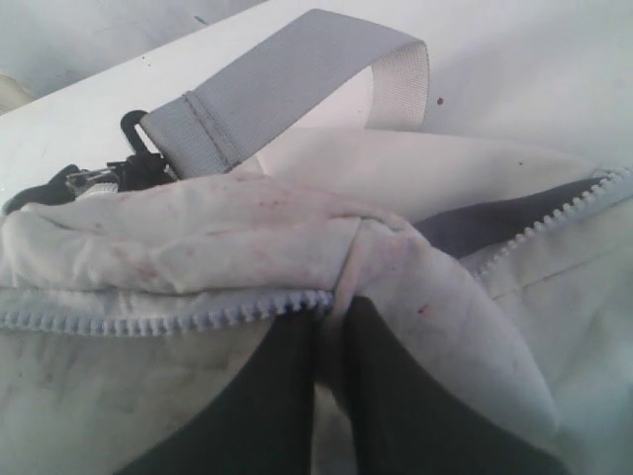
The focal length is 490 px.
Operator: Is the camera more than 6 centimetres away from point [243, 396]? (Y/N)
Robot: Y
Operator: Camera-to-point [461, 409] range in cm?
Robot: ~7.1 centimetres
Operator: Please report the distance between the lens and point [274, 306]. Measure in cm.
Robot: ~11.0 centimetres
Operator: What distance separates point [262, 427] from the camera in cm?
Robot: ~6.8 centimetres
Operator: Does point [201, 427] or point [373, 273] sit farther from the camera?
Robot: point [373, 273]
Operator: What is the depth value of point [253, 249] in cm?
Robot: ~11.5 centimetres
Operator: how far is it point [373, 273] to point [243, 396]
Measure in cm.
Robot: ~5.3 centimetres
